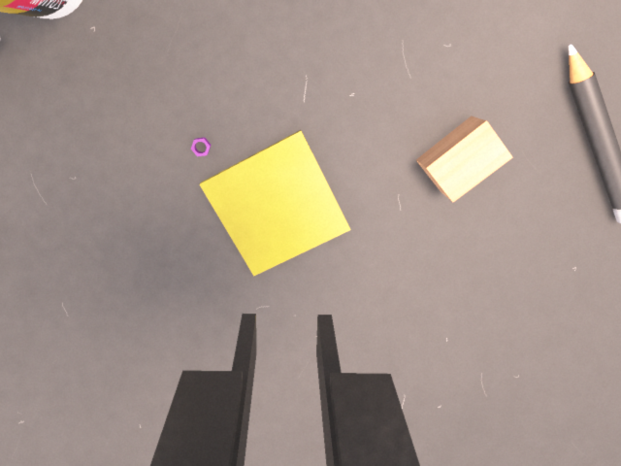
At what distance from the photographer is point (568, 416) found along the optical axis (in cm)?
35.7

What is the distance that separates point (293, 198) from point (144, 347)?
145 mm

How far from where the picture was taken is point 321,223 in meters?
0.290

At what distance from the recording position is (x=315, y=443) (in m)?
0.354

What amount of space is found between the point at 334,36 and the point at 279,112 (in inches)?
1.93

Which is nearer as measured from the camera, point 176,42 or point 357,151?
point 176,42

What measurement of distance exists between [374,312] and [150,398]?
0.167 metres

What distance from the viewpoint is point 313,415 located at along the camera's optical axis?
34.5 cm

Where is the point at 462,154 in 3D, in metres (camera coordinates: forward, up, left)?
(0.263, 0.042, -0.081)

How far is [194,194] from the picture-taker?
0.284 meters

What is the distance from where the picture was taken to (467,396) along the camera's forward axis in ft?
1.136

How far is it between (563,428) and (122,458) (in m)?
0.322

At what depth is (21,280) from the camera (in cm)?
29.7

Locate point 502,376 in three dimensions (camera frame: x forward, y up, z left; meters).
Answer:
(0.342, -0.098, -0.131)

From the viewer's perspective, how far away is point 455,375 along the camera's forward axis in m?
0.339

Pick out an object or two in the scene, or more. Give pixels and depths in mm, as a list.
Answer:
- marker (603, 140): 276 mm
- tile (276, 204): 284 mm
- nut (201, 152): 273 mm
- block (464, 157): 264 mm
